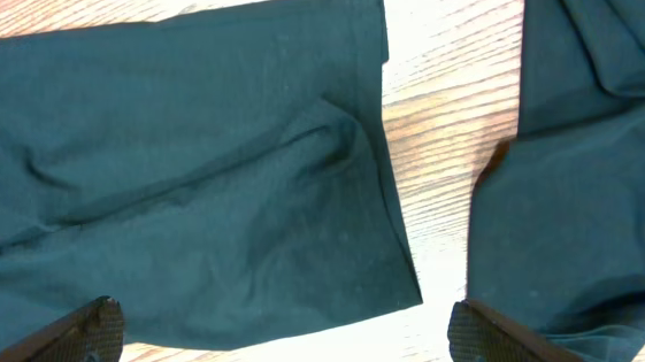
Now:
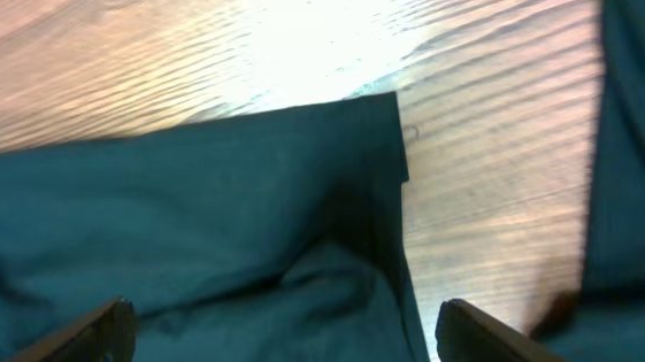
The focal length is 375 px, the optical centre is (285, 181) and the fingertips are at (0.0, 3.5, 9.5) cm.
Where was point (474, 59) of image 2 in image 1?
out of view
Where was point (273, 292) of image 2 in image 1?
[269, 155]
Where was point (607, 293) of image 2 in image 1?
[536, 132]
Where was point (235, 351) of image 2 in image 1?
[238, 214]
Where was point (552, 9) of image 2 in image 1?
out of view
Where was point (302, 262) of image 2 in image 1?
[296, 122]
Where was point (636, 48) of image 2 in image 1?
out of view
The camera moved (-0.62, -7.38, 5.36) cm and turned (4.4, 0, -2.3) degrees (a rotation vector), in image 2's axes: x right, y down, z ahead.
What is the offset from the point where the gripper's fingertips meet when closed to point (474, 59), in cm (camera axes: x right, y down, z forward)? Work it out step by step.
Same point in image 1: out of view, so can't triangulate
Depth by eye ≈ 21.4 cm
Right of the camera = (x - centre x) * depth / focal length = (474 - 285) * 21.4 / 375 = 10.8 cm
Down from the camera = (y - centre y) * depth / focal length = (59 - 181) * 21.4 / 375 = -7.0 cm
From the fingertips = (right, down, depth) - fingertips = (10.8, -7.0, 21.4) - (0.0, 3.5, 9.5) = (10.8, -10.5, 11.9) cm
If I closed now, would that point be between the fingertips? no
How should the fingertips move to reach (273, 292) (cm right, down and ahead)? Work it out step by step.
Same point in image 1: (269, 155)
Lens distortion: small
Without the rotation = (269, 155) rotated by (-4.4, 0, 2.3) degrees = (270, 183)
Disparity in y = 183 - 292 = -109 px
Pixels from centre = 183 - 181 = 2 px
Depth = (focal length * move down - pixels from centre * move ahead) / disparity = (375 * (-7.38) - 2 * 5.36) / (-109) = (-2767.5 - 10.72) / (-109) = -2778.22 / (-109) = 25.5 cm
Right of the camera = (x - centre x) * depth / focal length = (273 - 285) * 25.5 / 375 = -0.8 cm
Down from the camera = (y - centre y) * depth / focal length = (292 - 181) * 25.5 / 375 = 7.5 cm
From the fingertips = (right, down, depth) - fingertips = (-0.8, 7.5, 25.5) - (0.0, 3.5, 9.5) = (-0.8, 4.0, 16.0) cm
If I closed now, would that point be between the fingertips? no
